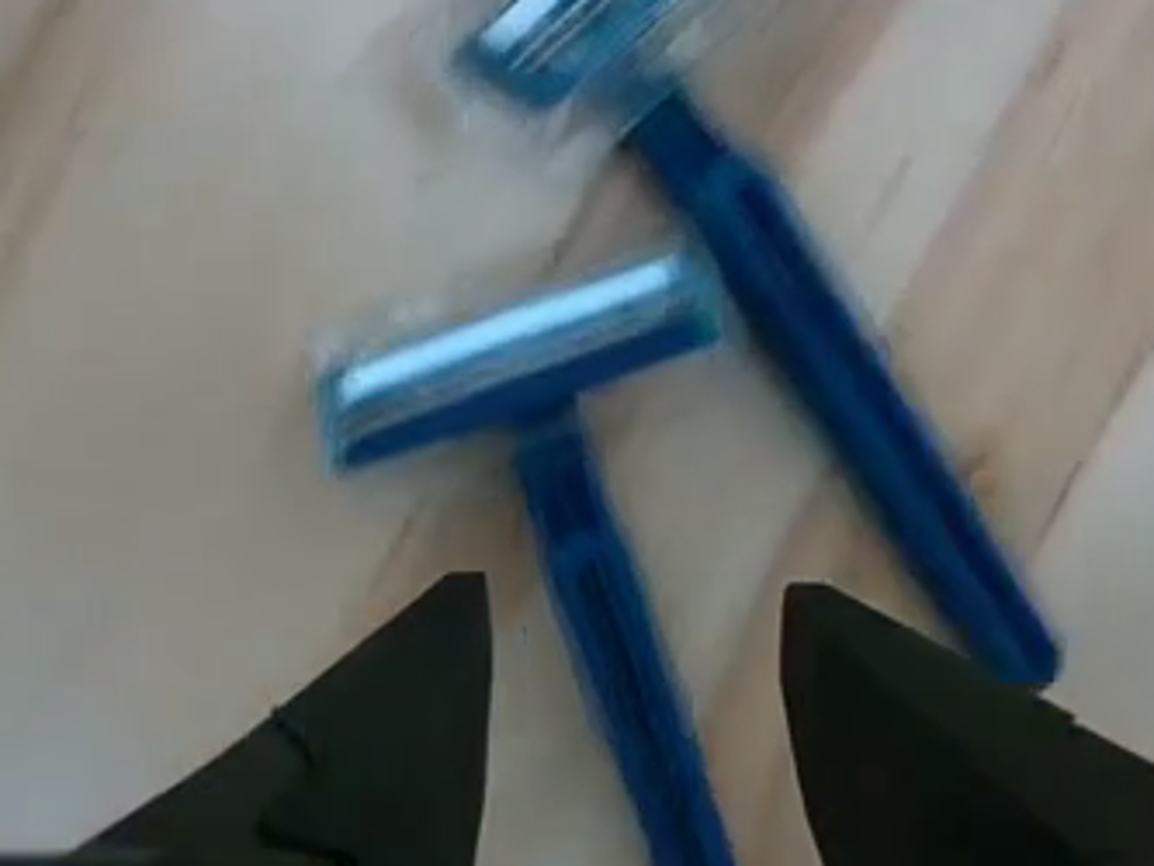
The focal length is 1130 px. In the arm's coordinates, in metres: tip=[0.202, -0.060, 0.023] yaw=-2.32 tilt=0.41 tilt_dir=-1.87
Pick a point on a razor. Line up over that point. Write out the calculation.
Razor: pixel (563, 490)
Spot straight below the gripper: (567, 573)
Offset right in the image ~ 0.000 m
Offset up in the image ~ 0.010 m
Image right, in the arm's axes = (cos(yaw), sin(yaw)) = (cos(-2.32), sin(-2.32)) = (-0.681, -0.732)
Image up, in the arm's axes = (-sin(yaw), cos(yaw)) = (0.732, -0.681)
Move = offset right * image right + offset up * image up = 0.000 * (-0.681, -0.732) + 0.010 * (0.732, -0.681) = (0.007, -0.007) m
Target = tip + move = (0.202, -0.060) + (0.007, -0.007) = (0.209, -0.067) m
Length of the move = sqrt(0.007**2 + (-0.007)**2) = 0.010 m
Lined up before the move (within 0.02 m)? 0.010 < 0.02, so yes
